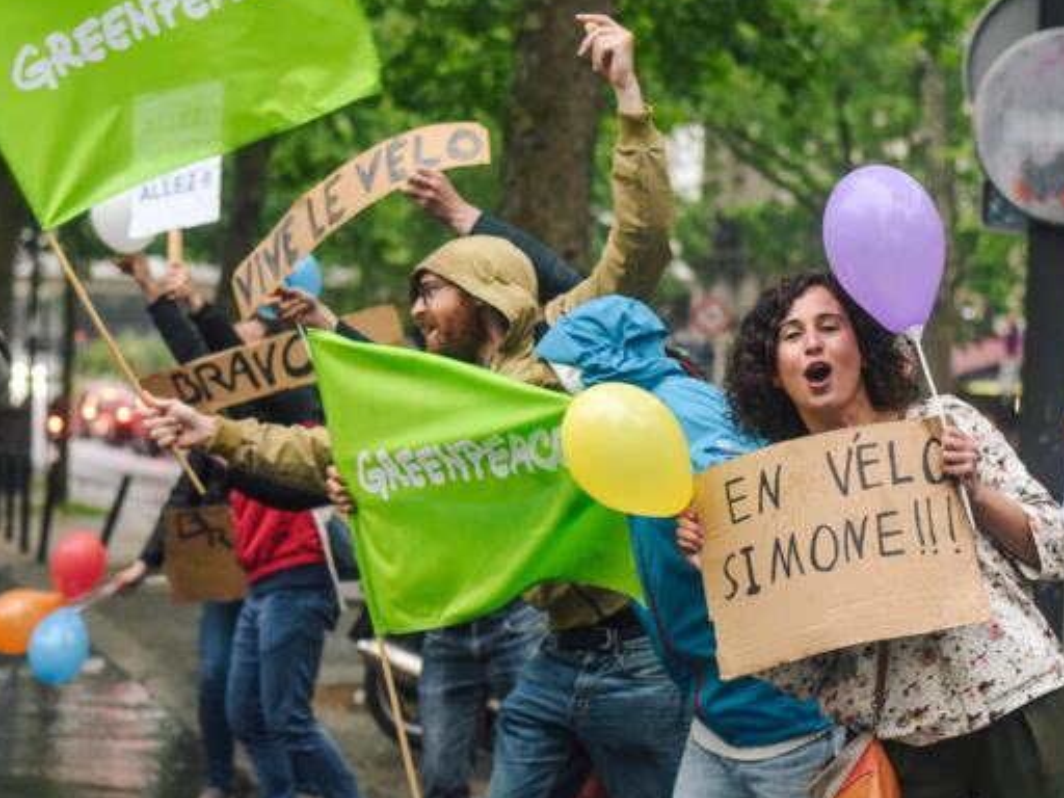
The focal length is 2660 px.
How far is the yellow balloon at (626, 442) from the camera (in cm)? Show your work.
Edges: (629, 384), (629, 516)
Real size ≈ 24.6 cm
Apparent size = 516 − 384 = 132 px
Distance = focal length × real size / apparent size = 2660 × 24.6 / 132 = 495.7 cm
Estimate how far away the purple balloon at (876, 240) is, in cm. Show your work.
Edges: (892, 166), (893, 334)
Real size ≈ 29.6 cm
Apparent size = √((893 − 892)² + (334 − 166)²) = 168 px
Distance = focal length × real size / apparent size = 2660 × 29.6 / 168 = 468.7 cm
